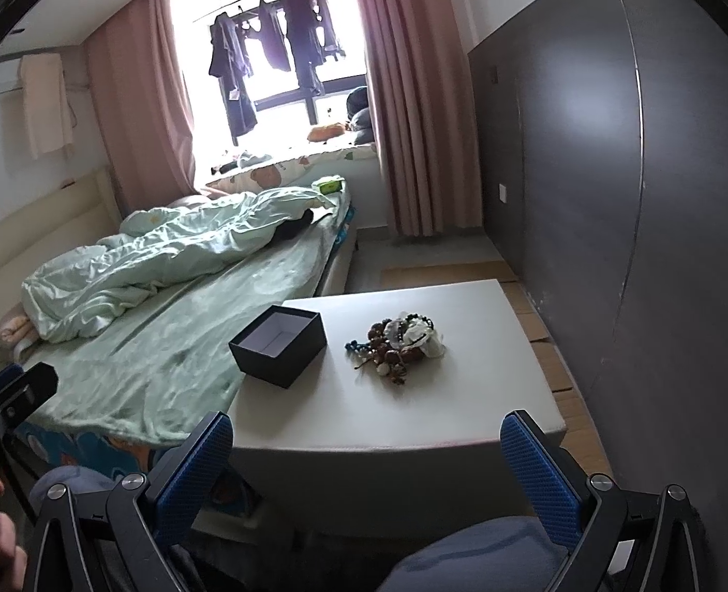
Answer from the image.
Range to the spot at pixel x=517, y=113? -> Around 103.4 cm.
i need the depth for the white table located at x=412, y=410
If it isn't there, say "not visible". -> The camera is 36.3 cm from the white table located at x=412, y=410.
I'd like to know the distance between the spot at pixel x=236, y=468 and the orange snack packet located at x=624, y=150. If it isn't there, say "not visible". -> not visible
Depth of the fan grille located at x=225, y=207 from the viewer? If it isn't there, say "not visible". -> not visible
